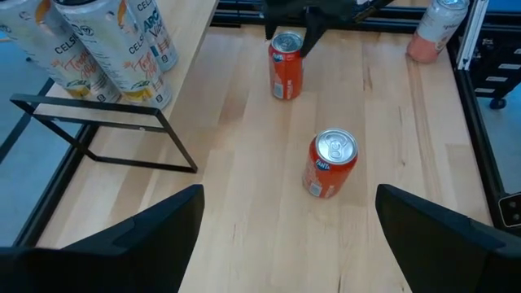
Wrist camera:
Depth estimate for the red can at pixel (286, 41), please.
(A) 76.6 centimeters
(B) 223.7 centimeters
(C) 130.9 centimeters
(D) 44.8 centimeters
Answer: D
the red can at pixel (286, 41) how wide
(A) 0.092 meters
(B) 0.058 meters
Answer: B
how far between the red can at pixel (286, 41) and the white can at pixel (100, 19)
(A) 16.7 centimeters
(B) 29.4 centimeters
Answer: B
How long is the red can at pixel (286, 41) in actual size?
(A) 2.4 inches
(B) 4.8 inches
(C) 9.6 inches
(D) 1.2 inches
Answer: B
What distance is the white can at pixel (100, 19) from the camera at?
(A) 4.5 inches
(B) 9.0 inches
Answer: B
